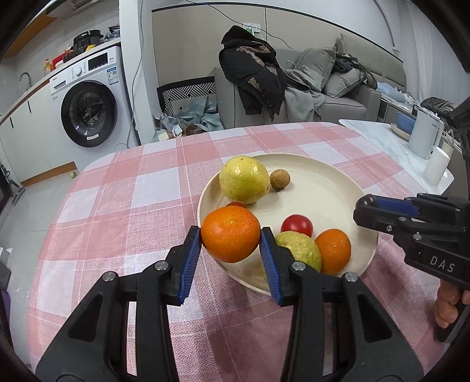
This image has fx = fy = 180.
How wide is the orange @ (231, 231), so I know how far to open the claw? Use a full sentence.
The true width of the orange @ (231, 231) is 3.8 centimeters.
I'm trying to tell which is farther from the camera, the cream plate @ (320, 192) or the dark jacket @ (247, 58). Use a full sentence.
Ranking the cream plate @ (320, 192) and the dark jacket @ (247, 58) by depth, the farther comes out as the dark jacket.
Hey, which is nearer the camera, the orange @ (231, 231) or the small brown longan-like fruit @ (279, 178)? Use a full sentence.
Comparing the orange @ (231, 231) and the small brown longan-like fruit @ (279, 178), the smaller distance from the camera belongs to the orange.
